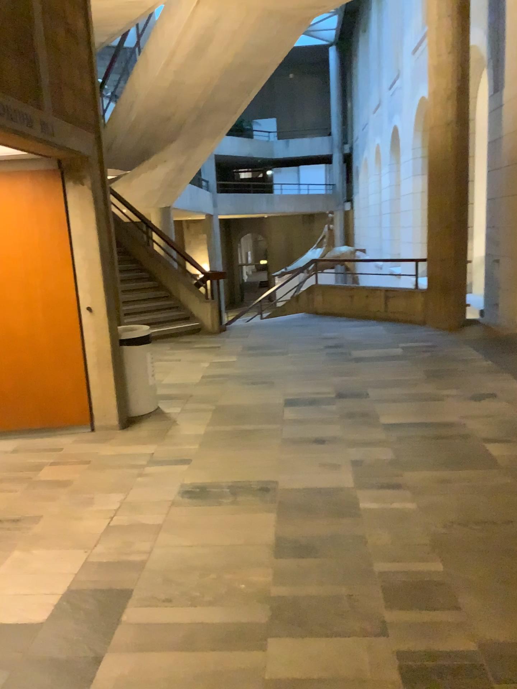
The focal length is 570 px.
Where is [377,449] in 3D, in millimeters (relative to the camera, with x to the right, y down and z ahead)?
(802, 755, 3830)

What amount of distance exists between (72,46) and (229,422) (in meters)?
3.25

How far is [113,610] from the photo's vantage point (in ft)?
7.66

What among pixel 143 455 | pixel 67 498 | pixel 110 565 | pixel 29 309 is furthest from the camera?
pixel 29 309

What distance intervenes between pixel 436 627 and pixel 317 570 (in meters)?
0.56

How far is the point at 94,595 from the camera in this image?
245 cm

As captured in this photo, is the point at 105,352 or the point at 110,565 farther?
the point at 105,352

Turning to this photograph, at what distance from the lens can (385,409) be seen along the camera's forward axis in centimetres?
463

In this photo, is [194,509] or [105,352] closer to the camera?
[194,509]

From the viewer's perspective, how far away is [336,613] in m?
2.24

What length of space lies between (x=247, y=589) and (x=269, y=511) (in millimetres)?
666

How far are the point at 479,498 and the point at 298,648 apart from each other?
58.3 inches

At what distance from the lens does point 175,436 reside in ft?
14.1

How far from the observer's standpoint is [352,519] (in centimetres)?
294

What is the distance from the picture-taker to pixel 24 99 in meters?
3.67

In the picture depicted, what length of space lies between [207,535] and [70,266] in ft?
7.98

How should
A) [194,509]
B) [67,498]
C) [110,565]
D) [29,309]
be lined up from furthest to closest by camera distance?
[29,309]
[67,498]
[194,509]
[110,565]

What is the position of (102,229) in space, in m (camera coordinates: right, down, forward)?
(-1.17, -0.82, 4.30)

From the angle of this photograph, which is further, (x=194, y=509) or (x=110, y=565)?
(x=194, y=509)

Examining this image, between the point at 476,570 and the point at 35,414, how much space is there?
3.43 m

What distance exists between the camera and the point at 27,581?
101 inches

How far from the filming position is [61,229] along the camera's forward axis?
4.29 metres

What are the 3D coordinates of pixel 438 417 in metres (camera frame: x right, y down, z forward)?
(1.39, 0.62, 4.38)
